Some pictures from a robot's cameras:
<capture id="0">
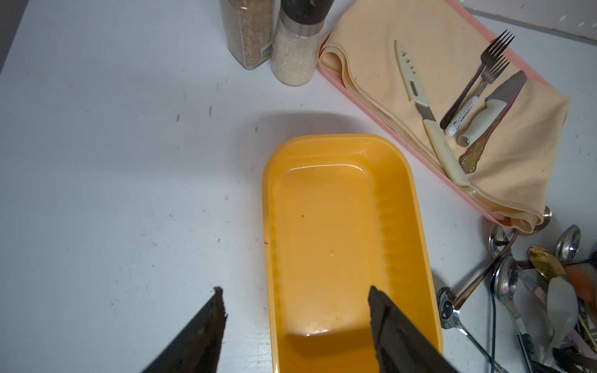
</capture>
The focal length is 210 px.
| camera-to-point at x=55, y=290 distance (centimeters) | 22 |
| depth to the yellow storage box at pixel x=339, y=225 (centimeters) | 27 |
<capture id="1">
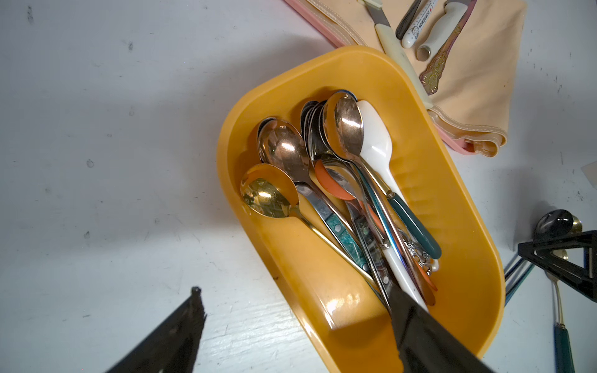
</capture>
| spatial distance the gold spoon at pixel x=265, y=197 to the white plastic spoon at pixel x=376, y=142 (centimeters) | 12 |
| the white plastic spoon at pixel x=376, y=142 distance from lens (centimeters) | 20 |
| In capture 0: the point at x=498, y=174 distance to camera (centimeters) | 30 |
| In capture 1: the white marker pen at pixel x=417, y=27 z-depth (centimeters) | 25 |
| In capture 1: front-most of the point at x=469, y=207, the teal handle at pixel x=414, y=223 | point at x=469, y=207 |
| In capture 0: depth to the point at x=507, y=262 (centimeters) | 28 |
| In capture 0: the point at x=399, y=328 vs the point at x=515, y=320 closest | point at x=399, y=328 |
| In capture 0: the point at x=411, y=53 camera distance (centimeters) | 33 |
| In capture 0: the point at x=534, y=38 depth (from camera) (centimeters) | 38 |
